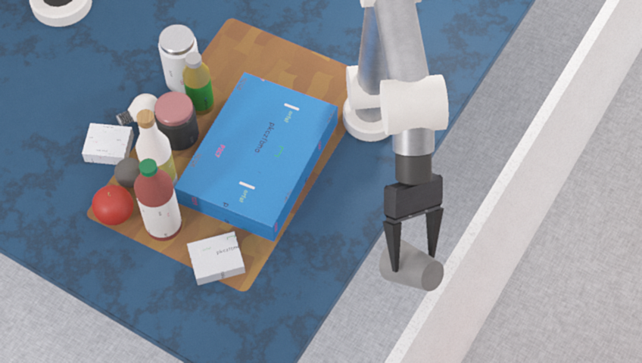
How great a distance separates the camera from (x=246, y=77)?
82.07 inches

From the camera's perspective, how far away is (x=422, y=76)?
157.1 centimetres

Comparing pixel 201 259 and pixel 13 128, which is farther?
pixel 13 128

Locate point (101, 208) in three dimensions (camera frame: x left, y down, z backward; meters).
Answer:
(0.397, 0.049, -1.930)

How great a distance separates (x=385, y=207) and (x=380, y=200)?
391mm

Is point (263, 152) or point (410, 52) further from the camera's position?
point (263, 152)

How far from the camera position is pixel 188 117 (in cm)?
199.5

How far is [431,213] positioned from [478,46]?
64.1 centimetres

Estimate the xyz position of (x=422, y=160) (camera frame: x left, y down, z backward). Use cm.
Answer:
(-15.1, -3.1, -159.1)

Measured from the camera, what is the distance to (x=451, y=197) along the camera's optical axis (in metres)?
2.825

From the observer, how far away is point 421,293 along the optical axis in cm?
267.9

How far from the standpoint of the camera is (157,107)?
6.551 ft

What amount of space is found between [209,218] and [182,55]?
31.8 cm

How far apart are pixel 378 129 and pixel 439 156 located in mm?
870

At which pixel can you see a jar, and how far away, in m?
(176, 54), 2.023 m

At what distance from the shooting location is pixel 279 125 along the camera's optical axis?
2.026 meters

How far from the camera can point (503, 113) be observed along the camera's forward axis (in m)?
2.963
